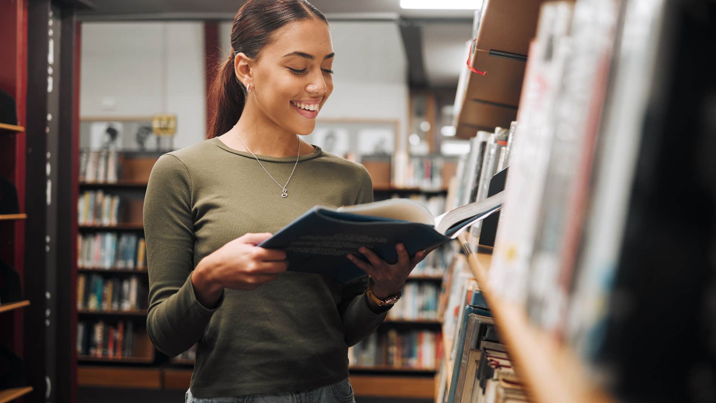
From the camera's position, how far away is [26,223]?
2.77 metres

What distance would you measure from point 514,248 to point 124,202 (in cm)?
467

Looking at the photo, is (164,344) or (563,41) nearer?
(563,41)

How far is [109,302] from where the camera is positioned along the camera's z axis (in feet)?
14.8

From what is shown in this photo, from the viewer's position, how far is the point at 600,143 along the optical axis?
0.32 metres

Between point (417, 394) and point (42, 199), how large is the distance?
2.99 metres

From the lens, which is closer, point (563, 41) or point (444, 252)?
point (563, 41)

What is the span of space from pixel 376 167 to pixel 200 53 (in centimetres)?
275

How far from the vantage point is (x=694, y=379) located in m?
0.25

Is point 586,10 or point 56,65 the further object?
point 56,65

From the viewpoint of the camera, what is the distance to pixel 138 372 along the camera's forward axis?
14.5 ft

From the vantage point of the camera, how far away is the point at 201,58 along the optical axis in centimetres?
598

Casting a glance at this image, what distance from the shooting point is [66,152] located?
3070 mm

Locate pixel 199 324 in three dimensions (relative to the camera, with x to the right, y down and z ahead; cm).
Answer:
(-30, 23, 100)

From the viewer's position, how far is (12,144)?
262 centimetres

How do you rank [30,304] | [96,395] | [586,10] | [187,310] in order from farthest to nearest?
[96,395], [30,304], [187,310], [586,10]

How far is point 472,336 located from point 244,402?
508 millimetres

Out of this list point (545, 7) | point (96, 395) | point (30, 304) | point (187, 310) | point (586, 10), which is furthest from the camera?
point (96, 395)

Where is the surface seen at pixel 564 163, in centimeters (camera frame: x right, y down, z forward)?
(15, -3, 38)

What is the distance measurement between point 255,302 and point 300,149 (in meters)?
0.38

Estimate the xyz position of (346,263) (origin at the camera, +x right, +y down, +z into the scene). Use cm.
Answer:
(-2, 12, 101)

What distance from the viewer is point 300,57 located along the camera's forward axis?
1134mm

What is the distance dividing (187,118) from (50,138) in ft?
9.91
